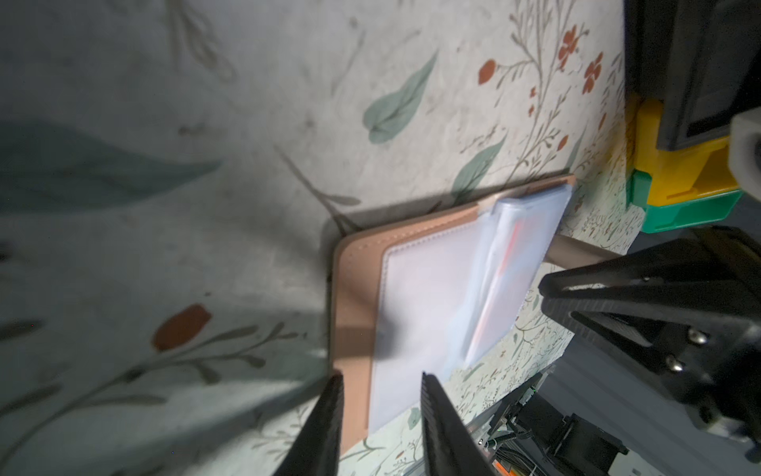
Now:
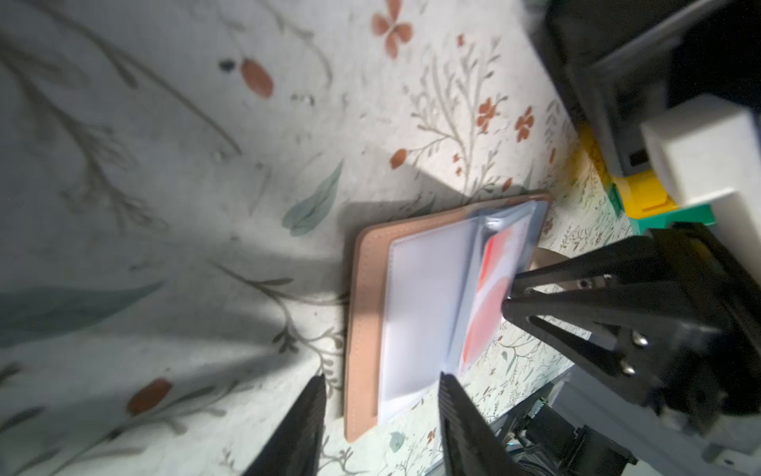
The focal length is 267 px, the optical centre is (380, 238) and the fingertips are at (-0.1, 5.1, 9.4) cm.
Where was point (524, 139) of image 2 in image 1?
[587, 92]
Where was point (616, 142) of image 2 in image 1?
[683, 105]
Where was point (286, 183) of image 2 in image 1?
[377, 61]
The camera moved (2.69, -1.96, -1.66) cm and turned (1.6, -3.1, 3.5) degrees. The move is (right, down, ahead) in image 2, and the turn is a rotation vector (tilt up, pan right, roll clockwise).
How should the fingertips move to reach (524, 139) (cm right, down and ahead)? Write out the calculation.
Same point in image 1: (587, 92)
Lens distortion: small
Corrected for the turn = (587, 92) rotated by (-1.6, 3.1, -3.5) degrees = (598, 82)
Disparity in x = 598 - 524 = 74 px
Pixels from centre = 598 - 380 = 218 px
Depth = (focal length × move right - pixels from centre × move ahead) / disparity = (267 × 2.69 - 218 × (-1.66)) / 74 = (718.23 - (-361.88)) / 74 = 1080.11 / 74 = 14.6 cm
Right of the camera ≈ 7.9 cm
Down from the camera ≈ -5.0 cm
From the fingertips = (right, down, depth) - fingertips = (7.9, -5.0, 14.6) - (-0.1, 5.1, 9.4) = (8.0, -10.1, 5.2) cm
Between the fingers? no
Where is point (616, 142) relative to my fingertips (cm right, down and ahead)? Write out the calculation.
Same point in image 1: (683, 105)
Lens distortion: small
Corrected for the turn = (683, 105) rotated by (-1.6, 3.1, -3.5) degrees = (704, 86)
Disparity in x = 704 - 616 = 88 px
Pixels from centre = 704 - 380 = 324 px
Depth = (focal length × move right - pixels from centre × move ahead) / disparity = (267 × 2.69 - 324 × (-1.66)) / 88 = (718.23 - (-537.84)) / 88 = 1256.07 / 88 = 14.3 cm
Right of the camera ≈ 12.7 cm
Down from the camera ≈ -4.8 cm
From the fingertips = (right, down, depth) - fingertips = (12.7, -4.8, 14.3) - (-0.1, 5.1, 9.4) = (12.8, -9.9, 4.9) cm
Between the fingers? no
